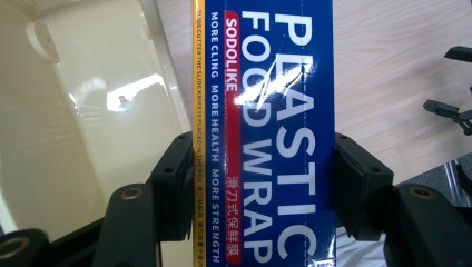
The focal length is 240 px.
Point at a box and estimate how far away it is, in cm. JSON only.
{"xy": [264, 225], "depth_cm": 8.6}
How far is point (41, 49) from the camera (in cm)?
30.3
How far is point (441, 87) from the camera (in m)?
0.445
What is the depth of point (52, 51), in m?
0.317
